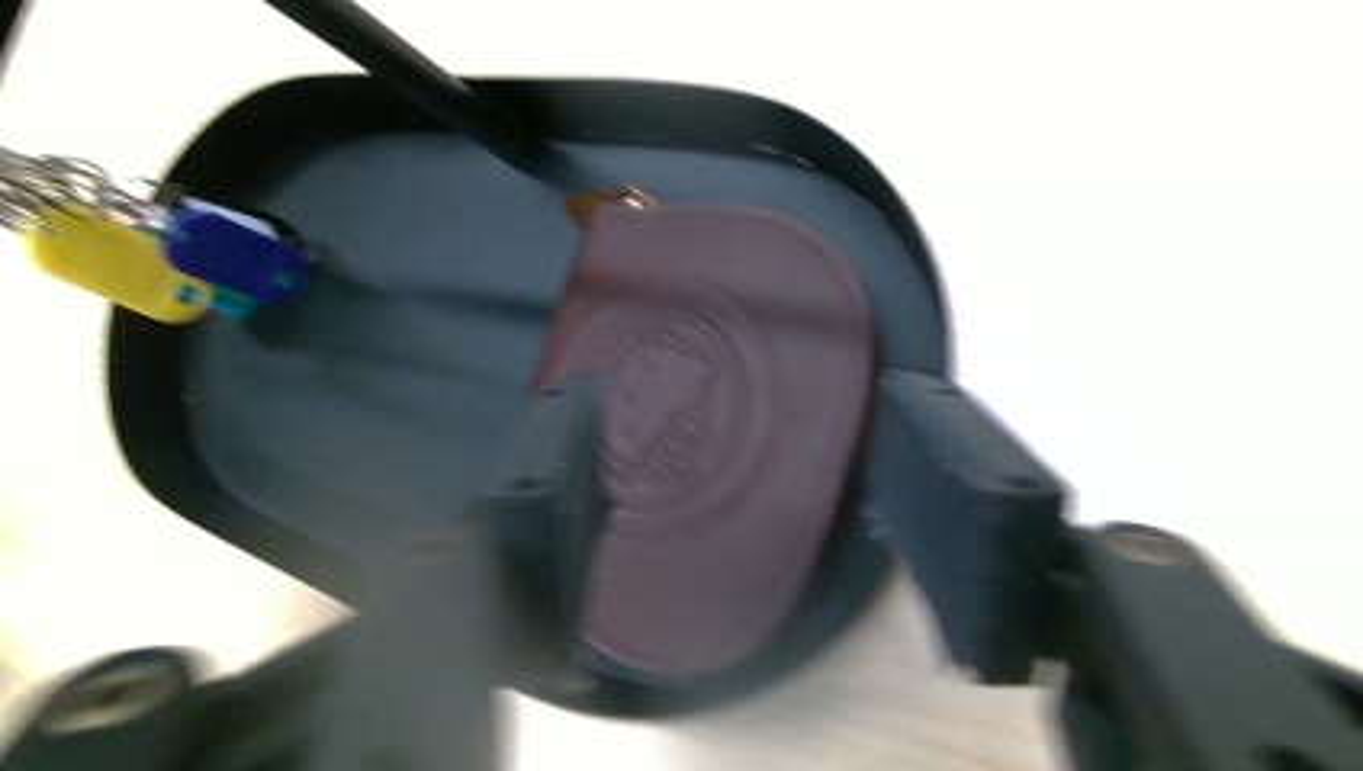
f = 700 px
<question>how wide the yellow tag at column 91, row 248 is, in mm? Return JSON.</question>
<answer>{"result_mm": 22}</answer>
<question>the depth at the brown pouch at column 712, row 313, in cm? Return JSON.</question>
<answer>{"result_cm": 16.2}</answer>
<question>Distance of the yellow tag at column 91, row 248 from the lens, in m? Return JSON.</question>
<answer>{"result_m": 0.192}</answer>
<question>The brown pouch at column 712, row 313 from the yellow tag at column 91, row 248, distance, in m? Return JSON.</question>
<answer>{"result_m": 0.175}</answer>
